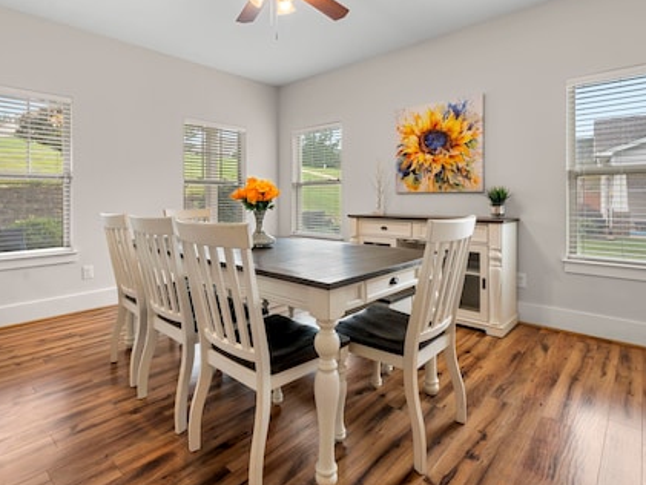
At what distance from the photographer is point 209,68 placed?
446 cm

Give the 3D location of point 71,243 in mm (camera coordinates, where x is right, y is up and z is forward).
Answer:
(-2331, 5, 3595)

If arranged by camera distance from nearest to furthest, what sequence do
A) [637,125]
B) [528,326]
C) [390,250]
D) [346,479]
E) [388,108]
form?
1. [346,479]
2. [390,250]
3. [637,125]
4. [528,326]
5. [388,108]

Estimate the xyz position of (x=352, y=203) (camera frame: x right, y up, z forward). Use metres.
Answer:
(0.34, 0.48, 4.60)

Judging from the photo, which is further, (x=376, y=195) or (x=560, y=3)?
(x=376, y=195)

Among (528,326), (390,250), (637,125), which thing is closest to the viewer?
(390,250)

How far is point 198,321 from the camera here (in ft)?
5.49

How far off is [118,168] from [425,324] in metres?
3.46

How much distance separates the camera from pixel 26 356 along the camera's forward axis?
2.68 m

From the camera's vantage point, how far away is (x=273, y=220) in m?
5.51

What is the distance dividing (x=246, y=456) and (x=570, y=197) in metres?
2.98

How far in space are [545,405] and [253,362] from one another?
1.59 m

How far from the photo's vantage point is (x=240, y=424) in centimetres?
194

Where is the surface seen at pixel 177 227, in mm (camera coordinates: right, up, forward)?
(-576, 63, 1537)

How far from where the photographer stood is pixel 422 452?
5.24 ft

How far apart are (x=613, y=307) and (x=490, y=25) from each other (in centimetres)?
252

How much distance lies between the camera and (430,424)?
77.2 inches

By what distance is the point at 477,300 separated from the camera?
3.33 m

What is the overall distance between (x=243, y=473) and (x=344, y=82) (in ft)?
13.4

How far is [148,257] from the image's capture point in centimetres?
199

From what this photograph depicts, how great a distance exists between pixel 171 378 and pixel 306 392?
83 cm

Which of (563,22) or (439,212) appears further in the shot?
(439,212)

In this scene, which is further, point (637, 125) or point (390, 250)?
point (637, 125)
